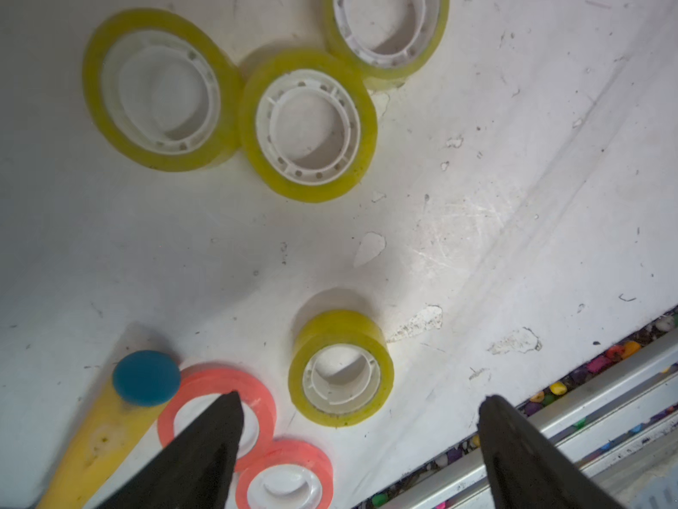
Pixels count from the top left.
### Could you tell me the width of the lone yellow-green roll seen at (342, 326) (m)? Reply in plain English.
To grasp the lone yellow-green roll seen at (342, 326), the gripper must open about 0.046 m.

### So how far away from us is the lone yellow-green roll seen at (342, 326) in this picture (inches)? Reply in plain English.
The camera is separated from the lone yellow-green roll seen at (342, 326) by 5.1 in.

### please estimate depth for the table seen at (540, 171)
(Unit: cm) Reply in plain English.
The table seen at (540, 171) appears at a camera distance of 13.4 cm.

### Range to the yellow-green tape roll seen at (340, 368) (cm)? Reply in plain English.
The z-distance from the camera to the yellow-green tape roll seen at (340, 368) is 15.0 cm.

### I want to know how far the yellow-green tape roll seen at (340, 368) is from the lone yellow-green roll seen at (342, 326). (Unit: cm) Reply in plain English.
Measured in 3D, the distance from the yellow-green tape roll seen at (340, 368) to the lone yellow-green roll seen at (342, 326) is 3.3 cm.

